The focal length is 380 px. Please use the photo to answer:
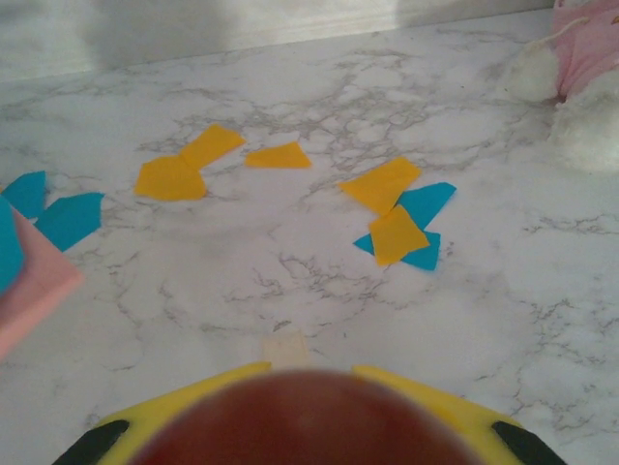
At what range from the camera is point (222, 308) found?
0.990 feet

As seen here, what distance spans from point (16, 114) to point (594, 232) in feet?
2.071

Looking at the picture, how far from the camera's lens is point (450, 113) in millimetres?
412

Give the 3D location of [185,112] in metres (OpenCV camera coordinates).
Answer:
(-0.144, -0.143, 0.441)

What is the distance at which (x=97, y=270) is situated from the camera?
0.329 m

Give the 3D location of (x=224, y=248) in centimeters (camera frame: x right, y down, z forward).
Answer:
(-7.4, 1.1, 33.3)

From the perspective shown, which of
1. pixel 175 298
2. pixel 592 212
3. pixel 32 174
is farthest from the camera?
pixel 32 174

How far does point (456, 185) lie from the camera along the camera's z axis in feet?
1.170

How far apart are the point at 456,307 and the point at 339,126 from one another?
225mm

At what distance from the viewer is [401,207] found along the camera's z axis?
344 mm

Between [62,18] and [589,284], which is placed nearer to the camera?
[589,284]

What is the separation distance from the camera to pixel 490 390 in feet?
0.839

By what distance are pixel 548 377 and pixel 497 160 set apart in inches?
8.08

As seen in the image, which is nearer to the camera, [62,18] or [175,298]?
[175,298]

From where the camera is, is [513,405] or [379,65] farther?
[379,65]

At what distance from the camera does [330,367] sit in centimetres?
27.1

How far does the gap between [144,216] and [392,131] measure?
0.264m

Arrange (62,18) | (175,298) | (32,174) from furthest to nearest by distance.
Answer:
(62,18) > (32,174) > (175,298)

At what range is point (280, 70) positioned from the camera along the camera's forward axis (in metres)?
0.476

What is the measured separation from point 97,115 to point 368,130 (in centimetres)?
32.0

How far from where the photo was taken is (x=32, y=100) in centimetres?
47.5

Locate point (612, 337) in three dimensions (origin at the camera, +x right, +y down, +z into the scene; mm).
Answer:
(217, 73, 270)

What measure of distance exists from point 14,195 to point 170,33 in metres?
0.265
